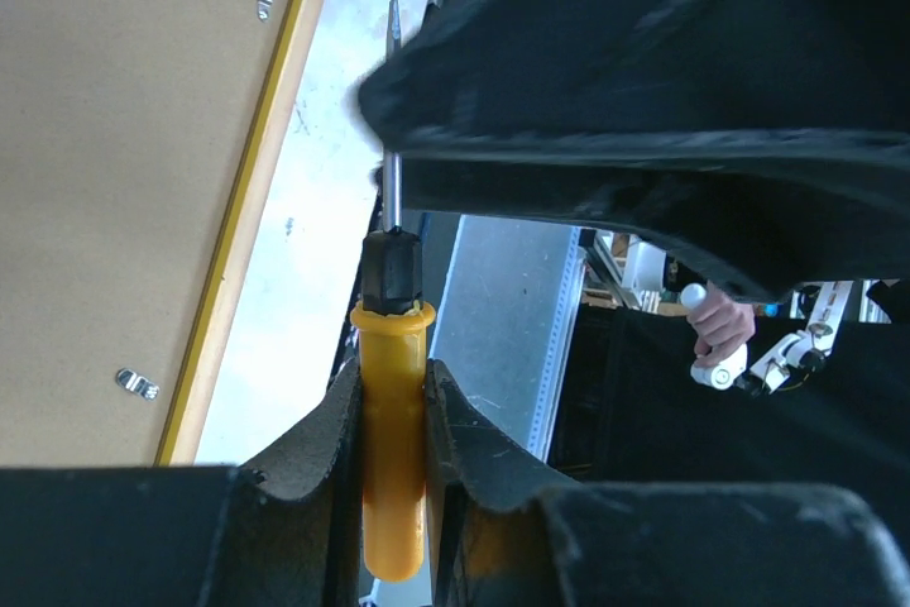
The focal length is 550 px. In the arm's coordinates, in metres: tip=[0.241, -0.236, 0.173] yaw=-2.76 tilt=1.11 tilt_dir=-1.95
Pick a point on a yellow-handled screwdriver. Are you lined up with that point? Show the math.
Yellow-handled screwdriver: pixel (394, 430)
Where the gripper would land if lowered straight down: (110, 313)
Offset right in the picture ≈ -0.021 m, ignoring height (the point only appears right of the landing spot because of the viewpoint)
Offset up in the picture ≈ -0.006 m
Picture right, in the arm's axes = (cos(yaw), sin(yaw)) = (cos(-2.76), sin(-2.76)) = (-0.928, -0.372)
Picture up, in the arm's axes = (-sin(yaw), cos(yaw)) = (0.372, -0.928)
Move = offset right × picture right + offset up × picture up = -0.021 × (-0.928, -0.372) + (-0.006) × (0.372, -0.928) = (0.017, 0.013) m
Goal = tip + move = (0.241, -0.236) + (0.017, 0.013) = (0.258, -0.223) m
Length of the move = √(0.017² + 0.013²) = 0.021 m
Lined up (within 0.02 m)? 0.021 ≥ 0.02, so no
